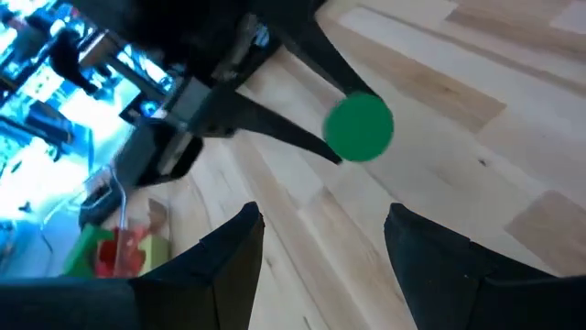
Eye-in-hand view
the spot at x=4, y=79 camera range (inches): 117.7
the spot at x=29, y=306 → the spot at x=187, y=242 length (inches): 16.1
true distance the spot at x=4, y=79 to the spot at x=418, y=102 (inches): 164.3
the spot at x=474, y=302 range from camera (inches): 2.4
